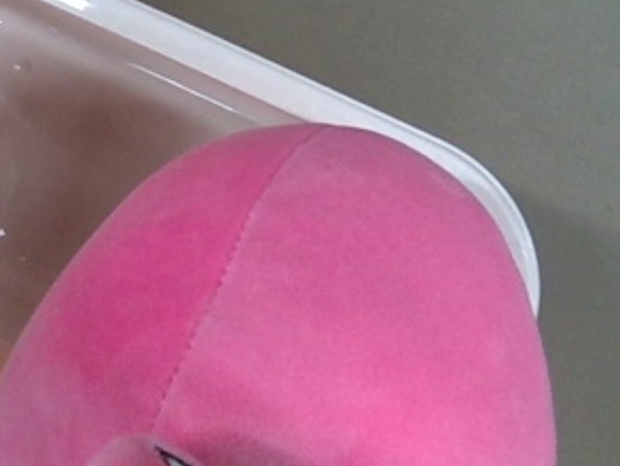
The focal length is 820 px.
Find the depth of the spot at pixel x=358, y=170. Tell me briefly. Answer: Maybe 20.5 centimeters.
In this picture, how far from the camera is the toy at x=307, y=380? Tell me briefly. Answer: 17.5 centimeters or so.
